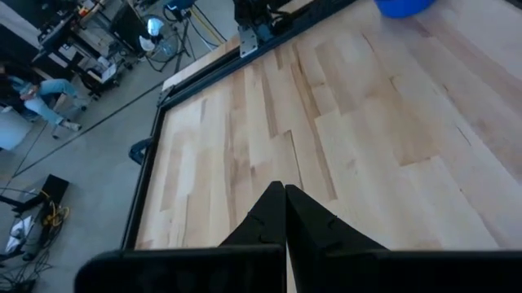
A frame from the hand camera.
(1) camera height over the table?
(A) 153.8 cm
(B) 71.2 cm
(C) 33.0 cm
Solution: C
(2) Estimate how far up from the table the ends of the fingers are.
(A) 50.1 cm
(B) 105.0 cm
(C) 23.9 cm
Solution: C
